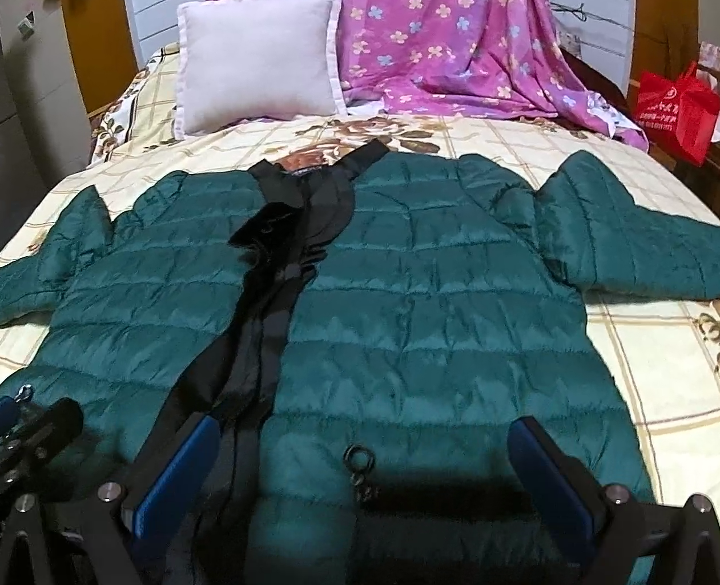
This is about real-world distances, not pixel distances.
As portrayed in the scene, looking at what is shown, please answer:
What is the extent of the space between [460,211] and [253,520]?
0.269 metres

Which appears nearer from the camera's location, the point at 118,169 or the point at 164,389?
the point at 164,389

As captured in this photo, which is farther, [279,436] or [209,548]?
[279,436]

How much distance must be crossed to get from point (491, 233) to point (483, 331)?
98 mm

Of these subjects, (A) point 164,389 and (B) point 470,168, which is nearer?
(A) point 164,389

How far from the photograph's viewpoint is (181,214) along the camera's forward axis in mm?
337

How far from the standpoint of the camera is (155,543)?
0.183 ft

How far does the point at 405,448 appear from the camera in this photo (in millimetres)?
148

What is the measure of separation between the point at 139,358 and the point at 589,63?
4.447 feet

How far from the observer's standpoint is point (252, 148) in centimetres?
54.9

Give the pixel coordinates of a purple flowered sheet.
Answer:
[432, 23]

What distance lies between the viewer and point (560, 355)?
0.178m

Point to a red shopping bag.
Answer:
[672,110]

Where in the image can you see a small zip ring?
[358, 456]

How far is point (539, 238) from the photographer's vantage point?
0.791ft

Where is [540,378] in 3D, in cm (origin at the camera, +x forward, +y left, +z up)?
(16.8, -9.8, -4.5)

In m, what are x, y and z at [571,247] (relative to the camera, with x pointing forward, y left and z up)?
(0.224, -0.157, 0.036)

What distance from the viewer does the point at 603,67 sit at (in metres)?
0.792

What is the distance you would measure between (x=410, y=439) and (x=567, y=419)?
0.084 m

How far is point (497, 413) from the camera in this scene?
0.512 ft

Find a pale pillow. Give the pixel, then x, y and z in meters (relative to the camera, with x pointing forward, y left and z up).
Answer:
(257, 57), at (0.649, 0.234, 0.547)
